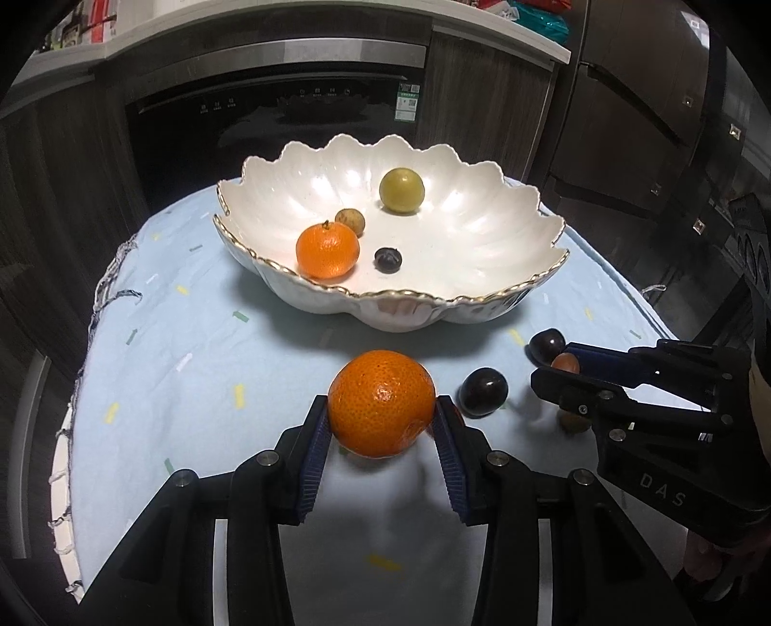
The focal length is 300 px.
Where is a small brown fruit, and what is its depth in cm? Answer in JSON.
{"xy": [352, 218], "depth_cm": 23.8}
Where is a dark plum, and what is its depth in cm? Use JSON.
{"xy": [547, 344], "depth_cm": 17.8}
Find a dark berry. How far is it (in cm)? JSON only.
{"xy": [483, 392], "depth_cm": 15.0}
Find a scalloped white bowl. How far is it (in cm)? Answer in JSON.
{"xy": [477, 244], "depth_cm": 26.4}
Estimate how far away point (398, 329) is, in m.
0.156
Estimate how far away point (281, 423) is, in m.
0.146
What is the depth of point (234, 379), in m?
0.158
